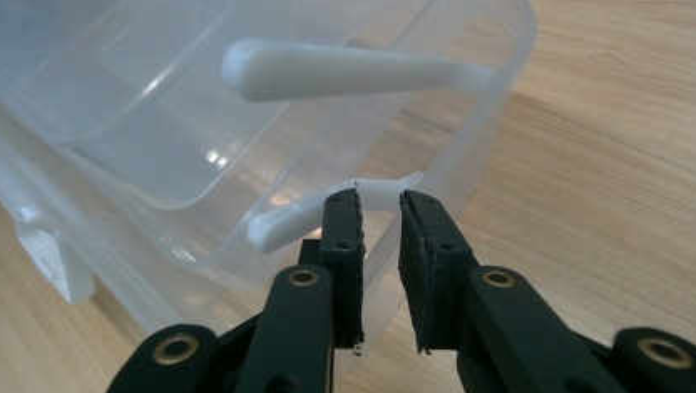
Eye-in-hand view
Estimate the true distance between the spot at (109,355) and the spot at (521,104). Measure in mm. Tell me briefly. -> 305 millimeters
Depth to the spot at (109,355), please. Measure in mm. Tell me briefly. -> Looks like 215 millimeters.
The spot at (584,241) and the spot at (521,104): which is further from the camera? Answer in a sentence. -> The spot at (521,104) lies farther out.
